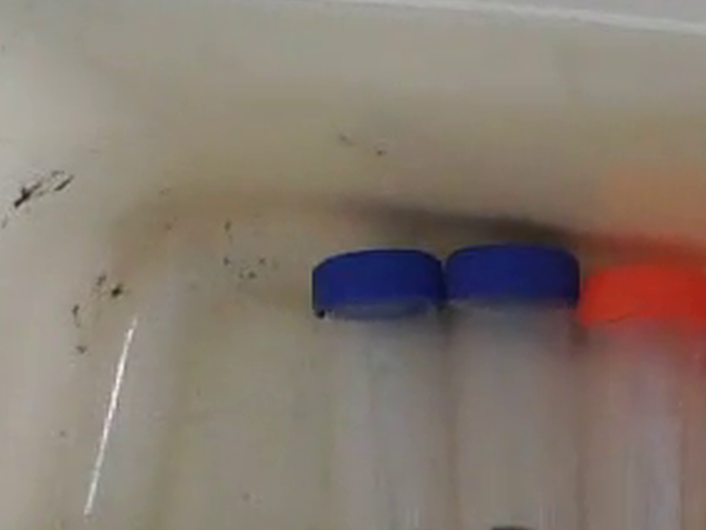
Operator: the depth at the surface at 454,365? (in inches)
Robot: ~12.8in
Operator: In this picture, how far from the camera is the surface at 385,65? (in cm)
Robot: ~22.4cm
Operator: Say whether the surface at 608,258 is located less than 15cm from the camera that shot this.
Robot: No
